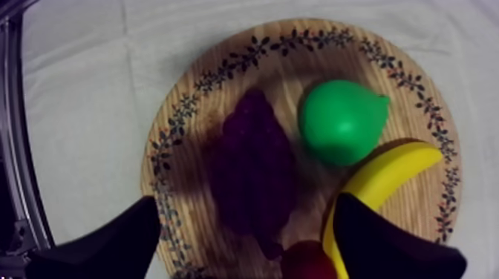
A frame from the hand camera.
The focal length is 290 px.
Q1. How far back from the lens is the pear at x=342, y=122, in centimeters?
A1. 19.3

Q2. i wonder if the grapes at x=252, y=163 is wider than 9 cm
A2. no

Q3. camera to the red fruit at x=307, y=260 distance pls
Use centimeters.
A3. 21.3

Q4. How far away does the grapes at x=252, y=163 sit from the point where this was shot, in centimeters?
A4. 20.0

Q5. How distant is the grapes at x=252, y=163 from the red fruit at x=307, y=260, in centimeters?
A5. 9.1

